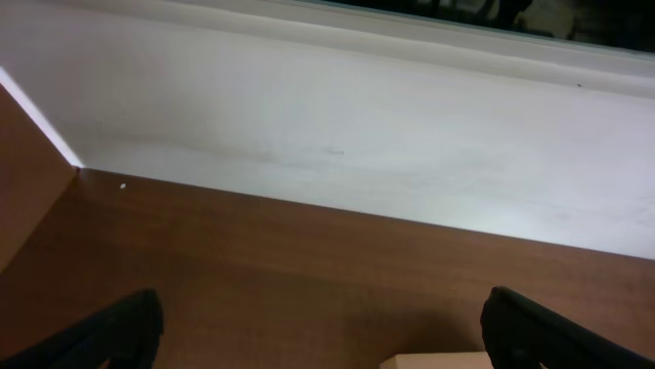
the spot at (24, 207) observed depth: 59.7 cm
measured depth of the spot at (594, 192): 55.8 cm
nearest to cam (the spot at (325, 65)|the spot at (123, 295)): the spot at (325, 65)
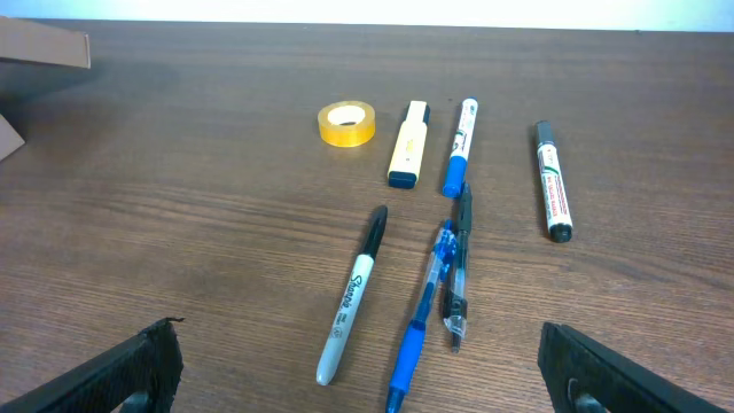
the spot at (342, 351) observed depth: 22.0 cm
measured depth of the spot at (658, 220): 28.1 cm
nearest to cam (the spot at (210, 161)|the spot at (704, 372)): the spot at (704, 372)
